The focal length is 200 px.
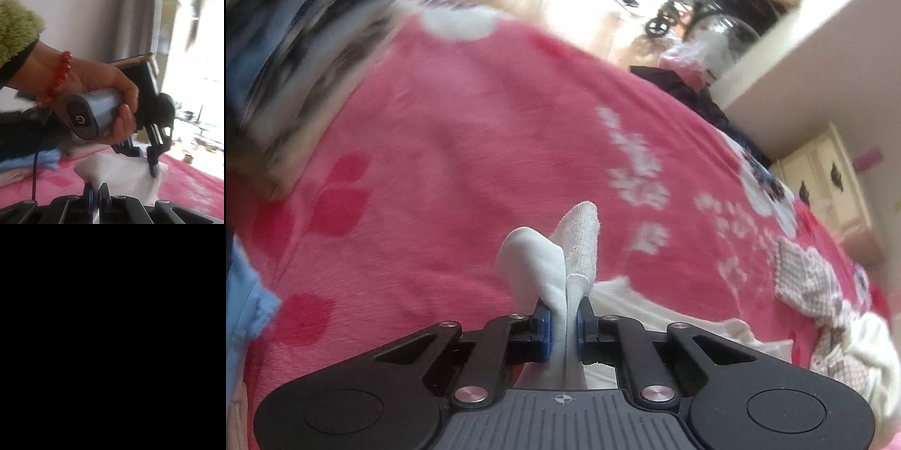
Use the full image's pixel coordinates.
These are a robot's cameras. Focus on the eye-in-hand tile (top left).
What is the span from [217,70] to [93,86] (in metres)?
3.007

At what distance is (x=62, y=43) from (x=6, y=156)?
4.093 feet

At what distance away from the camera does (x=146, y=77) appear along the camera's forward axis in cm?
25.1

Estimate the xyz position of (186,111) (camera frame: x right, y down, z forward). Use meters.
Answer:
(0.762, -0.018, 1.957)

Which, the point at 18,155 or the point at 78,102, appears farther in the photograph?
the point at 18,155

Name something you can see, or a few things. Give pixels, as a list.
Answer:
- red bead bracelet [58, 76]

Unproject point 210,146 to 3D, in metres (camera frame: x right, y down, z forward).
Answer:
(1.516, 0.475, 2.803)

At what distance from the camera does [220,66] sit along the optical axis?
266.0cm

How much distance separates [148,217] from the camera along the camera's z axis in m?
0.071

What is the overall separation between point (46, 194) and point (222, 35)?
322.3cm

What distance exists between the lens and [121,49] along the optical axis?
4.929 ft

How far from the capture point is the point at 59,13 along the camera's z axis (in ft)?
4.212

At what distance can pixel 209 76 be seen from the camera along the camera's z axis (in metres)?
2.750

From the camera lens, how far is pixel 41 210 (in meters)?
0.074

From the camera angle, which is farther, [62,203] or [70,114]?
[70,114]

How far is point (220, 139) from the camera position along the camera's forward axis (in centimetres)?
268.6

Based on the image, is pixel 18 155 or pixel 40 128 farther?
pixel 40 128

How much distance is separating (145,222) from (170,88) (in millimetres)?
2191
